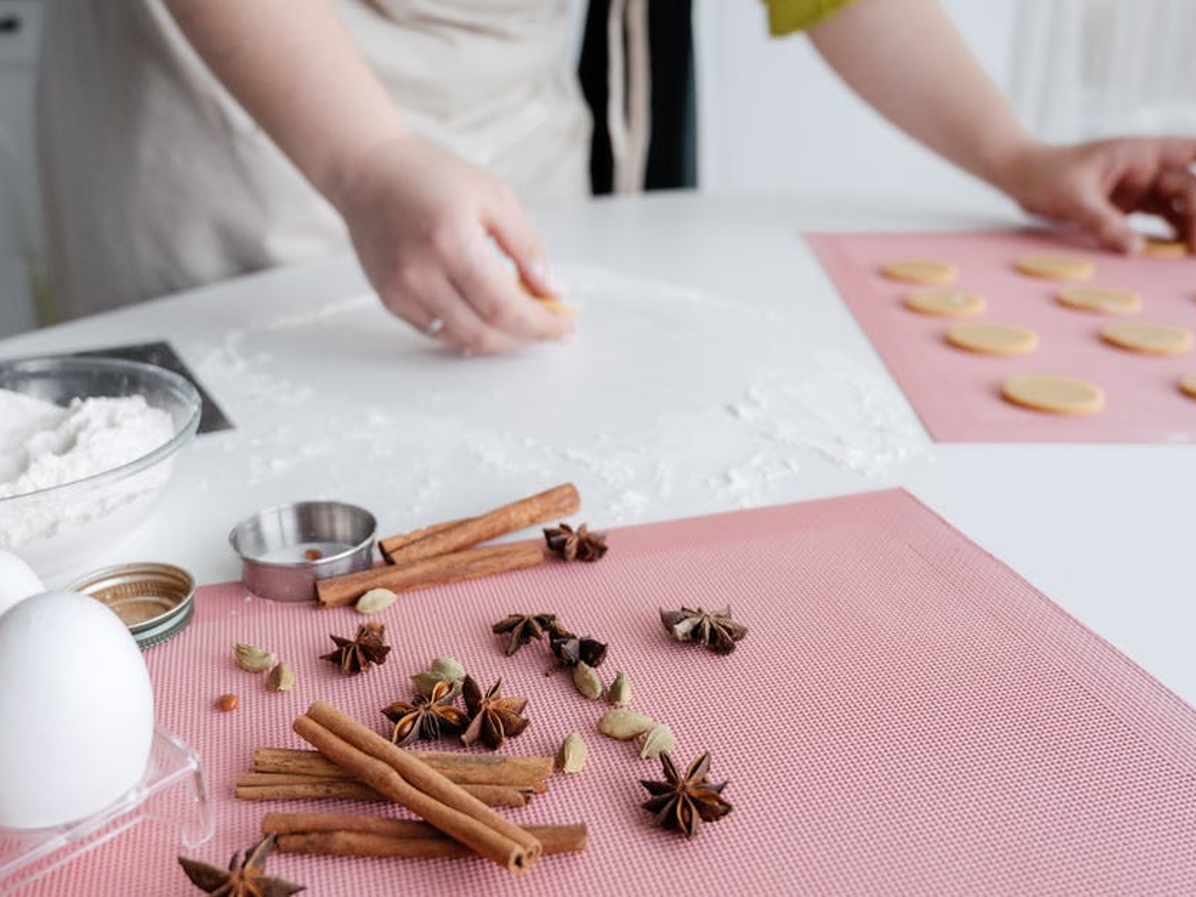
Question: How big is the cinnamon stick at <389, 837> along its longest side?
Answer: Approximately 79 mm.

